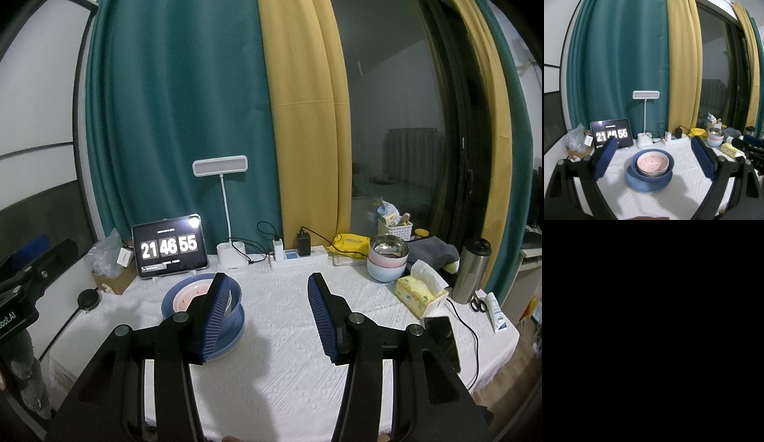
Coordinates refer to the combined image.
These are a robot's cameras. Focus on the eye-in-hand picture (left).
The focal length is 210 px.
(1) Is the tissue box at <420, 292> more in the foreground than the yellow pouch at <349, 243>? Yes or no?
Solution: yes
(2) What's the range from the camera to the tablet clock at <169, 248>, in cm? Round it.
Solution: 62 centimetres
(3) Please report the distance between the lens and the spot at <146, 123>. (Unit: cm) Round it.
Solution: 54 centimetres
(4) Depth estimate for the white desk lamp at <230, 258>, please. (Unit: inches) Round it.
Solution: 26 inches
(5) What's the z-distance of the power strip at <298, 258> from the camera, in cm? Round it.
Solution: 65 centimetres
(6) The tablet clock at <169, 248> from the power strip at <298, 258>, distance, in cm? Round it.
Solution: 42 centimetres
